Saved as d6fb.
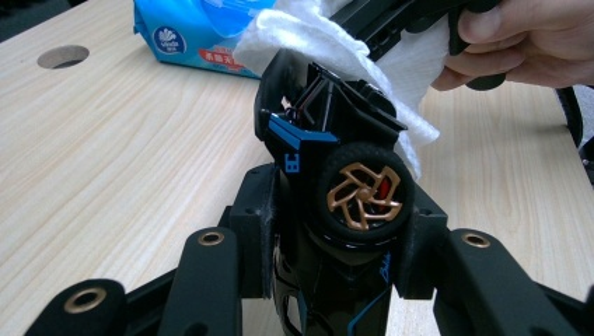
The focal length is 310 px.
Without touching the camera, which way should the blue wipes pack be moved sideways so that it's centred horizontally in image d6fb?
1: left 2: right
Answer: 2
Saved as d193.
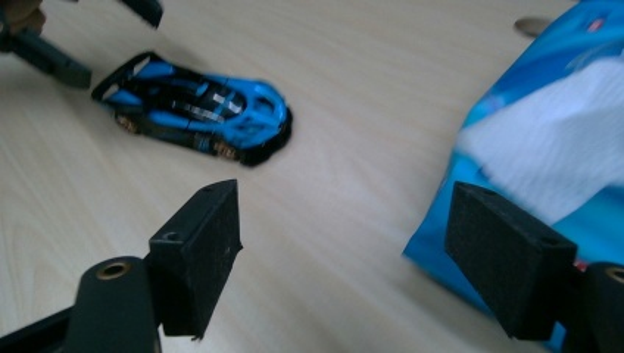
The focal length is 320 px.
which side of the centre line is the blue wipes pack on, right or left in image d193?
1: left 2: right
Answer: 2
